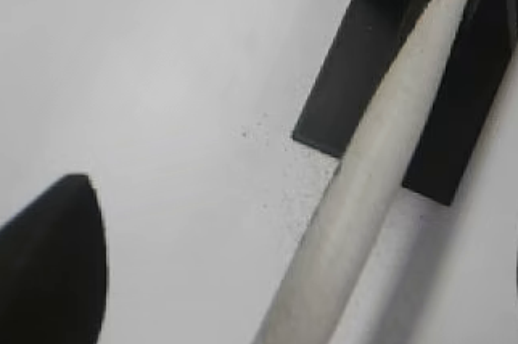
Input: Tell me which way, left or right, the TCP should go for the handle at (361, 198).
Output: right
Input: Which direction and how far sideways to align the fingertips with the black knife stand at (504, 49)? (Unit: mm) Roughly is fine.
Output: 88mm right
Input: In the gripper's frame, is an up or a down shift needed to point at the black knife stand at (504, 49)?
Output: down
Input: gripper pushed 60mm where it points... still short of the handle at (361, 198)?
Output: yes
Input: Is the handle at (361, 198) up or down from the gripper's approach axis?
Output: down
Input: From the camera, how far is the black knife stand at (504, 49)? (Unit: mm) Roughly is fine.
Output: 353mm
